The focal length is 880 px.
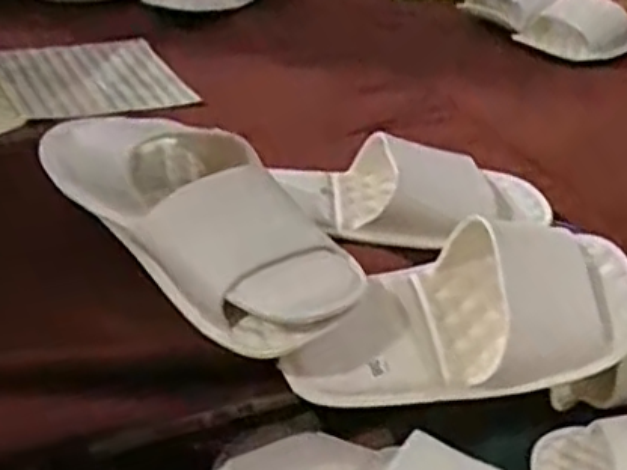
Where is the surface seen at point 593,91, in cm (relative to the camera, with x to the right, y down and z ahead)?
(33.7, -17.3, 105.3)

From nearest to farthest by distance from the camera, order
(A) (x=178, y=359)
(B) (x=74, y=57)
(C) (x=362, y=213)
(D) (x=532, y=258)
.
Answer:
(A) (x=178, y=359) < (D) (x=532, y=258) < (C) (x=362, y=213) < (B) (x=74, y=57)

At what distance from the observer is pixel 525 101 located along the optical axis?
3.491ft

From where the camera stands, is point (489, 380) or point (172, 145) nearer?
point (489, 380)

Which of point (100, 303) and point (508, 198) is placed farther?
point (508, 198)

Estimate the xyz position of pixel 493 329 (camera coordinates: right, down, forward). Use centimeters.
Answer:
(11.4, 6.0, 55.5)

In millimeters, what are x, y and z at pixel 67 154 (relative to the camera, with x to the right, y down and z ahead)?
(-161, -53, 585)

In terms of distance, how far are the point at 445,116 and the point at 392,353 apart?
22.21 inches

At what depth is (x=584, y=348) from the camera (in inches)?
22.14

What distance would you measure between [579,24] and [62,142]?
632 millimetres

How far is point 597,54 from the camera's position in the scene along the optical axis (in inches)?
39.97

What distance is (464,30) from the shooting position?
1.016 m

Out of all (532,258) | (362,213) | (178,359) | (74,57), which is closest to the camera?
(178,359)

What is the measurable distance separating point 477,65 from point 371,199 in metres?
0.452

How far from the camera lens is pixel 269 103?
0.939 metres

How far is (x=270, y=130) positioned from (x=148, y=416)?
0.469 metres

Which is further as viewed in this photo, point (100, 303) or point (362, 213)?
point (362, 213)

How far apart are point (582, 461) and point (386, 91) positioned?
0.505m

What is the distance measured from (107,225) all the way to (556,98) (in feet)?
2.166

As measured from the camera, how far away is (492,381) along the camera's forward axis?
0.545 m

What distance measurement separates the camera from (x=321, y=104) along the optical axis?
37.53 inches

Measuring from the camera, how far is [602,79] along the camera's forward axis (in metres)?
1.053

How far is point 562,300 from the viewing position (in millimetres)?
564
